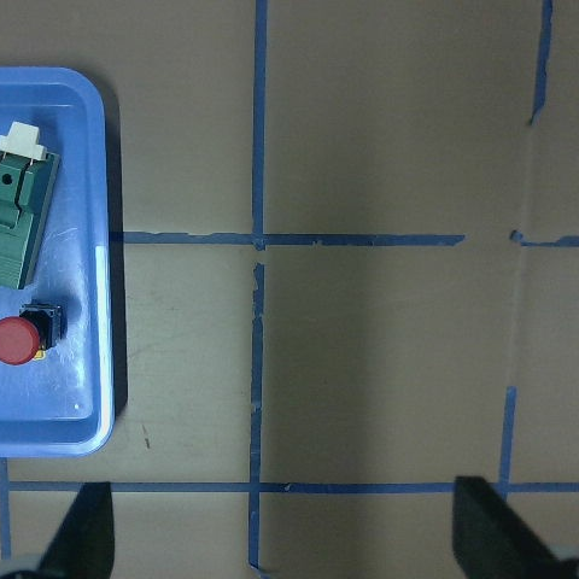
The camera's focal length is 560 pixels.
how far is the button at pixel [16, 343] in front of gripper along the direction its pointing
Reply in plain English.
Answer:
The forward distance from the fingertips along the tool axis to the button at pixel [16, 343] is 10.6 inches.
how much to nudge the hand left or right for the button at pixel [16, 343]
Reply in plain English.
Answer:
The off-center distance of the button at pixel [16, 343] from the gripper centerline is 7.2 inches left.
